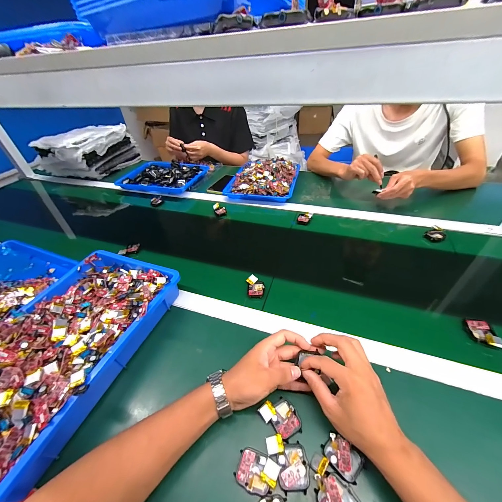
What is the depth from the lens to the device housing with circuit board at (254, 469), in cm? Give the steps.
Opposite edges: (263, 453), (250, 494)
Actual size across the line of sight ≈ 5.4 cm
Size in the image = √((263 − 250)² + (494 − 453)²) = 43 px
Focal length ≈ 230 px
Distance = focal length × actual size / size in the image = 230 × 5.4 / 43 = 28.9 cm
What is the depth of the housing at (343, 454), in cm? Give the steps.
Opposite edges: (330, 432), (355, 483)
Actual size across the line of sight ≈ 7.3 cm
Size in the image = √((355 − 330)² + (483 − 432)²) = 57 px
Distance = focal length × actual size / size in the image = 230 × 7.3 / 57 = 29.5 cm
